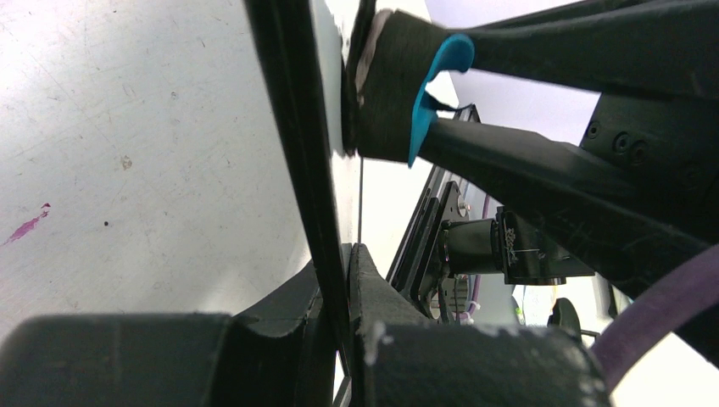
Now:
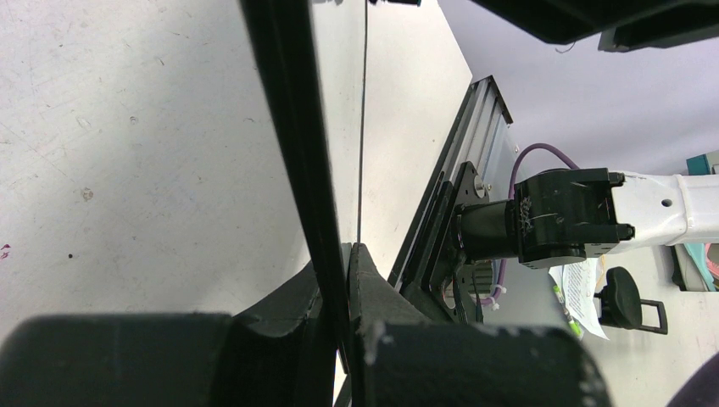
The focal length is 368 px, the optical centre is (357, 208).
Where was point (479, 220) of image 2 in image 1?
[464, 236]
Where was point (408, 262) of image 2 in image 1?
[397, 271]
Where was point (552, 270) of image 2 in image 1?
[515, 293]
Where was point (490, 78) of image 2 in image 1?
[472, 106]
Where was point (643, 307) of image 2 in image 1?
[583, 337]
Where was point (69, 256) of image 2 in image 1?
[105, 223]
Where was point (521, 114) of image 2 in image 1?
hidden
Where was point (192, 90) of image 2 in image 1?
[228, 75]
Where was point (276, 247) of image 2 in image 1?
[291, 240]
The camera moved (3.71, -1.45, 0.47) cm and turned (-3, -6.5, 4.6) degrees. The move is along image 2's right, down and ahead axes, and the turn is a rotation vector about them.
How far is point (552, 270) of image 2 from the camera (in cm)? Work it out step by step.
Match in image 1: (515, 293)
Lens distortion: small
With the camera's turn undone = (515, 293) rotated by (3, 6.5, -4.6) degrees = (571, 262)
Disparity in x = 571 - 552 = 19 px
Pixels from centre = 571 - 357 = 214 px
Depth = (focal length * move right - pixels from centre * move ahead) / disparity = (368 * 3.71 - 214 * 0.47) / 19 = (1365.28 - 100.58) / 19 = 1264.7 / 19 = 66.6 cm
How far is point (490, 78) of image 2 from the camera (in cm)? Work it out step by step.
Match in image 1: (472, 106)
Lens distortion: small
With the camera's turn undone = (472, 106) rotated by (3, 6.5, -4.6) degrees = (512, 69)
Disparity in x = 512 - 490 = 22 px
Pixels from centre = 512 - 357 = 155 px
Depth = (focal length * move right - pixels from centre * move ahead) / disparity = (368 * 3.71 - 155 * 0.47) / 22 = (1365.28 - 72.85) / 22 = 1292.43 / 22 = 58.7 cm
